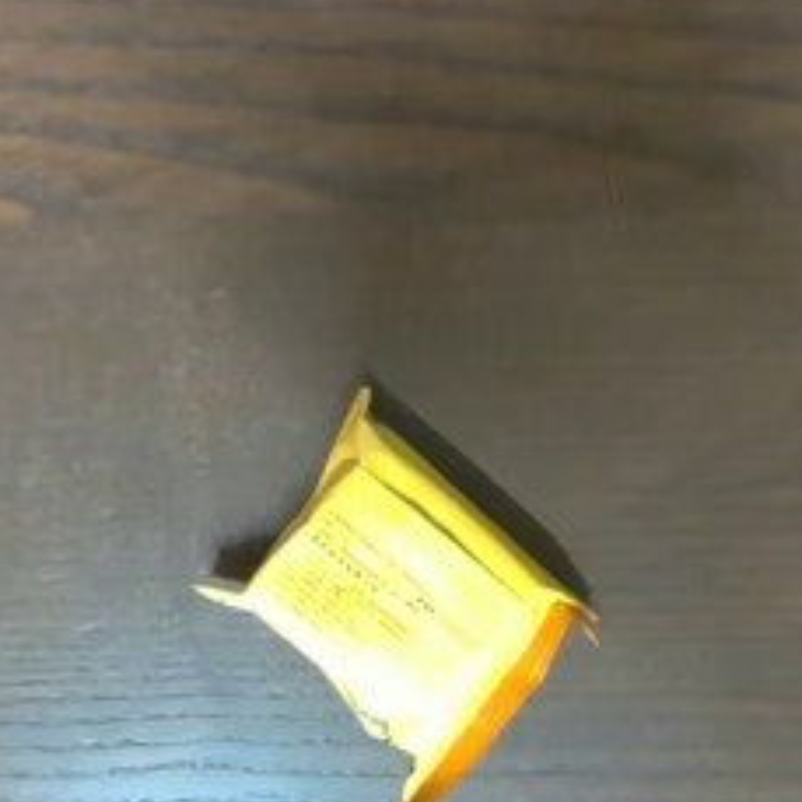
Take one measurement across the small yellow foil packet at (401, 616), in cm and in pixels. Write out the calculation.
Real span: about 6.2 cm
Opposite edges: (298, 515), (505, 719)
Apparent span = sqrt((505 - 298)^2 + (719 - 515)^2) = 291 px
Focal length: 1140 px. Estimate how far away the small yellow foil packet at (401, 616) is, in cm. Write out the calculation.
Distance = focal length * real span / apparent span = 1140 * 6.2 / 291 = 24.3 cm
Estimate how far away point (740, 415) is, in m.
0.27
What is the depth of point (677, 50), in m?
0.28
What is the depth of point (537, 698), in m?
0.27
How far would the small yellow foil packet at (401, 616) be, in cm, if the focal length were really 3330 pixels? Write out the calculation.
Distance = focal length * real span / apparent span = 3330 * 6.2 / 291 = 70.9 cm
